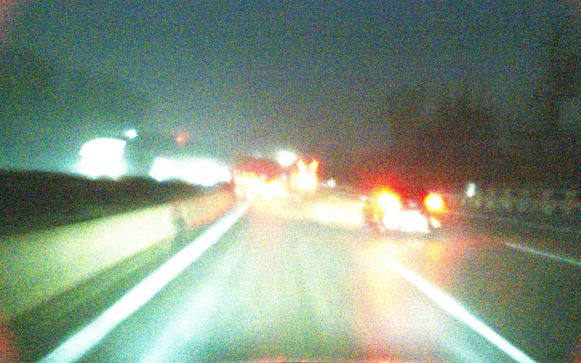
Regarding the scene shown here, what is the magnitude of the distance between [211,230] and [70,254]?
7.13 meters

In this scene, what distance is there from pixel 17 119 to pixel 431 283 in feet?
216

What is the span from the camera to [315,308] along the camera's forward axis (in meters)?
5.80

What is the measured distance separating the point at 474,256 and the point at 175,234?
786cm

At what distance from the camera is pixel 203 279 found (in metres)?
7.44

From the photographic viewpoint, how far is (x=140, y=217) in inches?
425

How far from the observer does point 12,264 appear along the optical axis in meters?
5.63

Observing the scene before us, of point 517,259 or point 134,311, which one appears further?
point 517,259

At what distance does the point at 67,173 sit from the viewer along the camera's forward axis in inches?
427

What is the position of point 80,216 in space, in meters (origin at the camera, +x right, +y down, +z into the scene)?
(-3.49, 0.58, 7.93)

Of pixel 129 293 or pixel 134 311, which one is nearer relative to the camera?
pixel 134 311

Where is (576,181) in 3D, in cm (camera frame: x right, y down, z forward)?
(2150, 19, 3735)

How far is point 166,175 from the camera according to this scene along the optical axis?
20.3 meters

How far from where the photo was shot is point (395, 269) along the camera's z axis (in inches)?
330

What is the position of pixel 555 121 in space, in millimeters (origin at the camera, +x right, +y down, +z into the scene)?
(24906, -5233, 46729)

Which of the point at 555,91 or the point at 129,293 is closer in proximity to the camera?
the point at 129,293

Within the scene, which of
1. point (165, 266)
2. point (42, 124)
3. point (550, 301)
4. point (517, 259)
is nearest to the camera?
point (550, 301)

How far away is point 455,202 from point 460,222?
0.49 meters

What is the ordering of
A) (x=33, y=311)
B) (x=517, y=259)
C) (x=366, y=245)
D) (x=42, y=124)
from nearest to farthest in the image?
(x=33, y=311) < (x=517, y=259) < (x=366, y=245) < (x=42, y=124)

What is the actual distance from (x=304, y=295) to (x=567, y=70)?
161 feet

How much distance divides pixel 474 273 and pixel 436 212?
4296 mm

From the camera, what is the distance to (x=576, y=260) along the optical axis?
9.67 m

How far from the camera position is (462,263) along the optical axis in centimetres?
922
